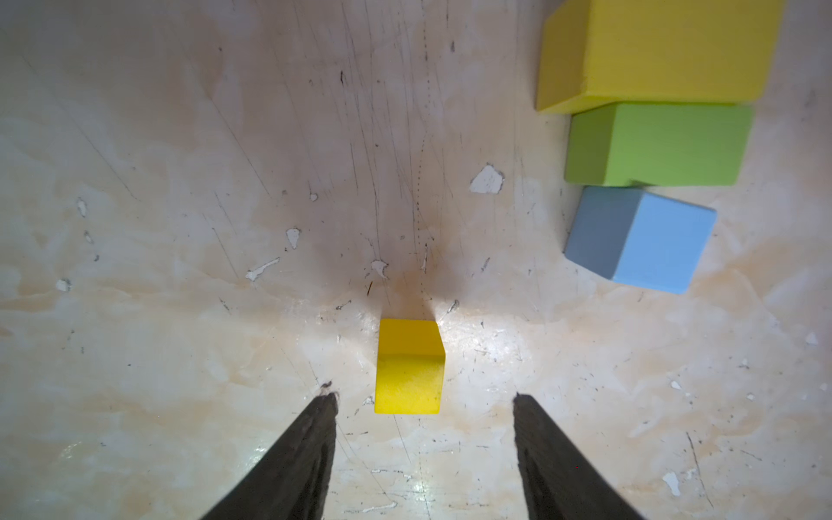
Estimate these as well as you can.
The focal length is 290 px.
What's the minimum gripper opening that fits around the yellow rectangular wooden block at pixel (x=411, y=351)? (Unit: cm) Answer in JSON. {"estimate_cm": 2.4}
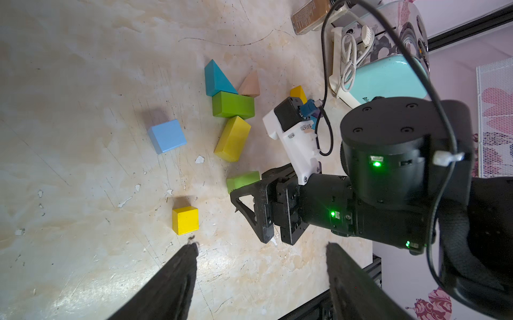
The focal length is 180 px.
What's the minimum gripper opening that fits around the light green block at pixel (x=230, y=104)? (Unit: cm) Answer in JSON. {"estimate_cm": 3.3}
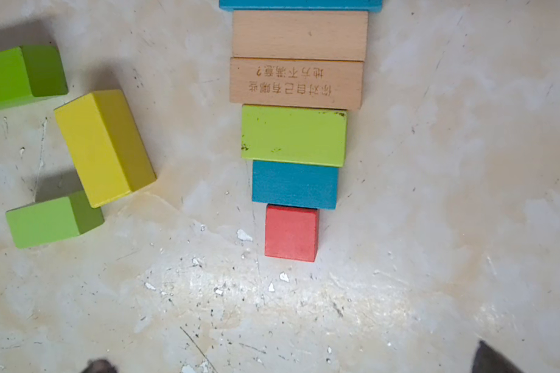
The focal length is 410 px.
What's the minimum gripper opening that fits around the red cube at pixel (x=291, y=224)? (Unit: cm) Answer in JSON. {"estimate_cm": 3.1}
